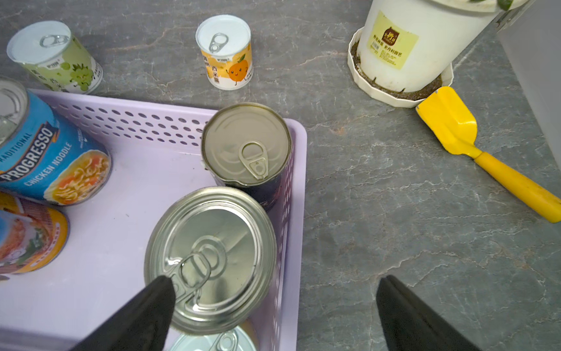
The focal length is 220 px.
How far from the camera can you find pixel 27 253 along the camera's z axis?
7.97 inches

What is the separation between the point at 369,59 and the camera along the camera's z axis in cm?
32.7

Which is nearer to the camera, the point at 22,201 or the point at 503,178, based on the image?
the point at 22,201

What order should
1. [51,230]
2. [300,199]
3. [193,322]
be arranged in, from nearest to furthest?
[193,322] → [300,199] → [51,230]

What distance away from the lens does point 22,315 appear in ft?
0.71

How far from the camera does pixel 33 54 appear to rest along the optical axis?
10.15 inches

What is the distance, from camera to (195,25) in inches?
14.85

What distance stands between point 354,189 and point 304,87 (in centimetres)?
16.6

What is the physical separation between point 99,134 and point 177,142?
4.27 inches

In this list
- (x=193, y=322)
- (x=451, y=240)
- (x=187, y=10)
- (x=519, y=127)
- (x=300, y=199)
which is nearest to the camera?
(x=193, y=322)

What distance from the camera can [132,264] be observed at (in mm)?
237

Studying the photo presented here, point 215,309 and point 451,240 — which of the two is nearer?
point 215,309

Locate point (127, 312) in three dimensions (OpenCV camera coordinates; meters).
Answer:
(-0.051, 0.042, 0.072)

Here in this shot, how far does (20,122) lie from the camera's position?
6.65 inches

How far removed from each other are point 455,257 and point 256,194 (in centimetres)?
25.1

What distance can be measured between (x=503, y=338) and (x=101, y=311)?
415 mm

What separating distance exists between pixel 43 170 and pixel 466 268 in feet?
1.49

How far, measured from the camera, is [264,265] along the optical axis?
144 millimetres

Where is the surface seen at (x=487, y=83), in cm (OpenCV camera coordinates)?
(34.5, -14.3, 36.8)

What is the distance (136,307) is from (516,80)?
1.882ft

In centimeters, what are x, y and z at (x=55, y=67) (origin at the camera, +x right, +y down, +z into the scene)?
(-29.6, -13.2, 26.9)

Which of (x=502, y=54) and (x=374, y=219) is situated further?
(x=502, y=54)

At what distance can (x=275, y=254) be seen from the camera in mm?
147
